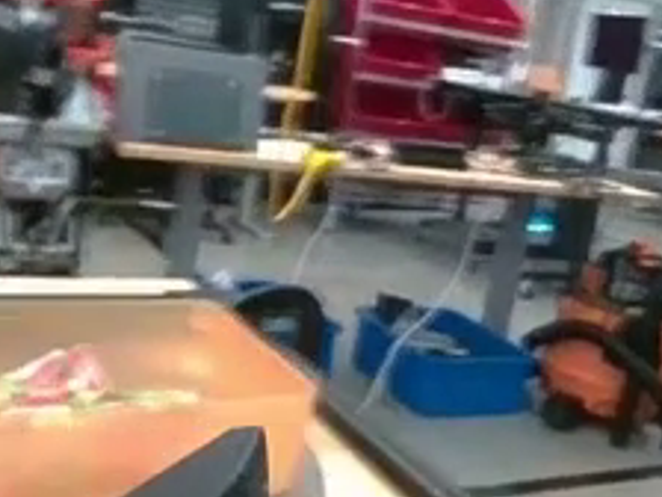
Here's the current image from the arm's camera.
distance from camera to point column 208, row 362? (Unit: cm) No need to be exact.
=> 70
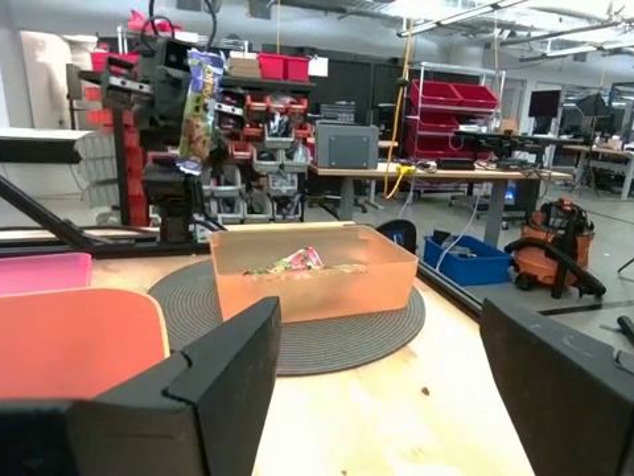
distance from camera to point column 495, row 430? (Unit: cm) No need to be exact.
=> 35
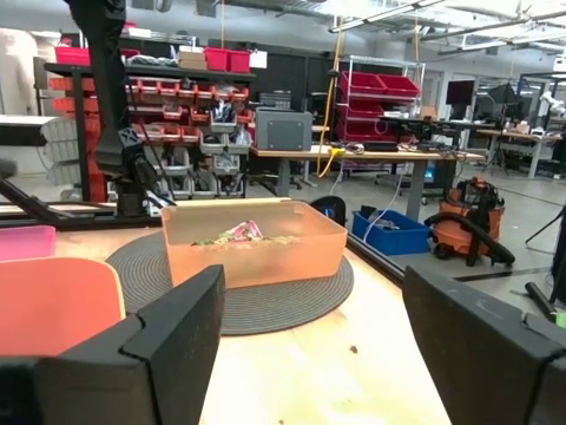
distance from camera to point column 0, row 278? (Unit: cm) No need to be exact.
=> 29
